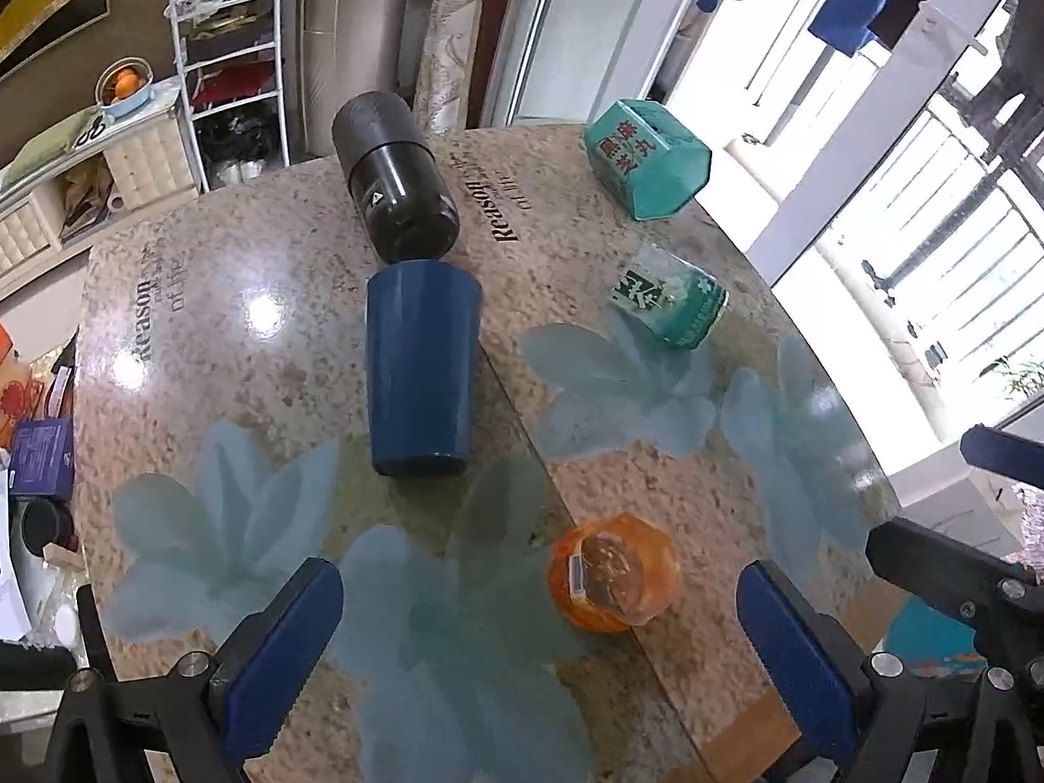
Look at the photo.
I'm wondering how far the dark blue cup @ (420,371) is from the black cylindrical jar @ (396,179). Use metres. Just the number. 0.164
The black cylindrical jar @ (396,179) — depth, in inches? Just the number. 11.5
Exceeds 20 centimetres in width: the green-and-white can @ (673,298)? no
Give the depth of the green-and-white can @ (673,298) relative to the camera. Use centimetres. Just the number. 32.8
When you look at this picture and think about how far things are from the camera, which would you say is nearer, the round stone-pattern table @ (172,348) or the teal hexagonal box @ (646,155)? round stone-pattern table
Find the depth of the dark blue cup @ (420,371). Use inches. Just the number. 9.4
